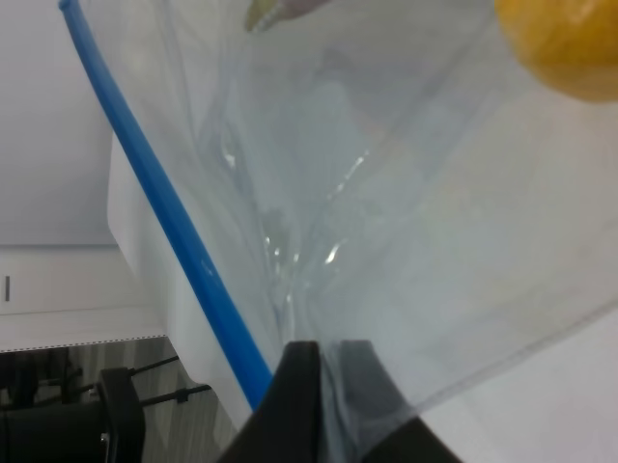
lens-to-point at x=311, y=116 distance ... 33.4 cm
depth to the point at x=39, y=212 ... 83.8 cm
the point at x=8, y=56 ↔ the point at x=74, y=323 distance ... 87.6 cm
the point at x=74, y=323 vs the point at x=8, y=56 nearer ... the point at x=8, y=56
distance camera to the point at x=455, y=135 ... 26.4 cm
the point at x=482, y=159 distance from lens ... 25.1 cm
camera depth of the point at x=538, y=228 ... 23.1 cm
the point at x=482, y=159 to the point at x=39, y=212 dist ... 74.4 cm
